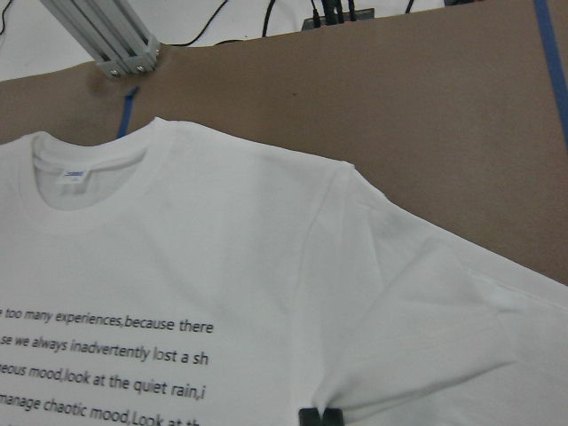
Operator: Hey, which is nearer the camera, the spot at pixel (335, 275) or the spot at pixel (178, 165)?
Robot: The spot at pixel (335, 275) is nearer the lens.
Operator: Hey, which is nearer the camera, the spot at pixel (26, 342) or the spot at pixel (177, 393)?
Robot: The spot at pixel (177, 393) is nearer the lens.
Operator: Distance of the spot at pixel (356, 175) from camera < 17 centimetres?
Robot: no
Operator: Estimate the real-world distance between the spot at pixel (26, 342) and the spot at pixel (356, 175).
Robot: It comes to 31.8 centimetres.
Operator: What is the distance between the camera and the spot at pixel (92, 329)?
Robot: Approximately 34.3 centimetres.
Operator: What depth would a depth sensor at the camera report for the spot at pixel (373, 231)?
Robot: Around 31.1 centimetres.
